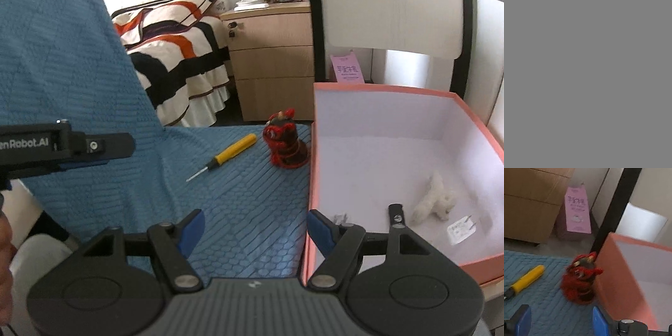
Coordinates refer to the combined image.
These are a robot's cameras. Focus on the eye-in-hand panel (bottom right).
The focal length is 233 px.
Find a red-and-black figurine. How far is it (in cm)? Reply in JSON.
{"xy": [581, 279], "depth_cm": 42.6}
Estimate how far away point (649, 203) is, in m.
0.49
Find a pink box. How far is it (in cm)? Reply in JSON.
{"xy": [622, 285], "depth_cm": 40.9}
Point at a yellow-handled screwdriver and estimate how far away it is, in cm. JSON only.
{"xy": [523, 282], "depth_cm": 43.9}
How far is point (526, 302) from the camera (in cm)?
42.0
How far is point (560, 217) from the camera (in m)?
1.36
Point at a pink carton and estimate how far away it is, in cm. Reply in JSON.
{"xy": [577, 210], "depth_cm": 135.6}
